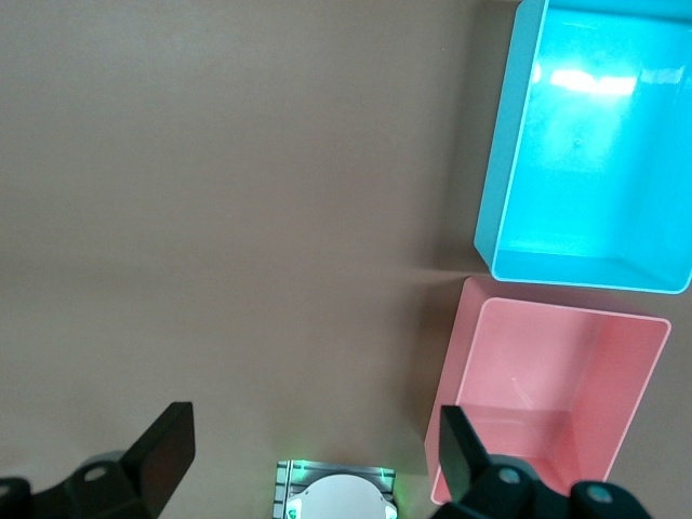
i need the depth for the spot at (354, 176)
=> Close to 51.5 cm.
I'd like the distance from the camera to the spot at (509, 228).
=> It's roughly 54.8 cm from the lens.
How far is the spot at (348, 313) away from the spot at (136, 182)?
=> The distance is about 31.4 cm.
